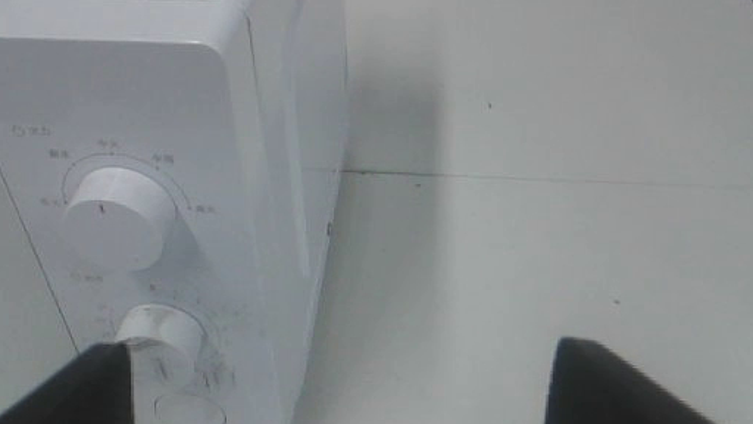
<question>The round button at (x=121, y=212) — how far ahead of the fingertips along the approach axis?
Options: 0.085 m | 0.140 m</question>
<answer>0.140 m</answer>
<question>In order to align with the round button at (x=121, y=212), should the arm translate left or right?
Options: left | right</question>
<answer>left</answer>
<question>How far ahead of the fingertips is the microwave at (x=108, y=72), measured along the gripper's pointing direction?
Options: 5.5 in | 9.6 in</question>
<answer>5.5 in</answer>
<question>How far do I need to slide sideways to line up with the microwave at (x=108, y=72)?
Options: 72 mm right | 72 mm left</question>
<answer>72 mm left</answer>
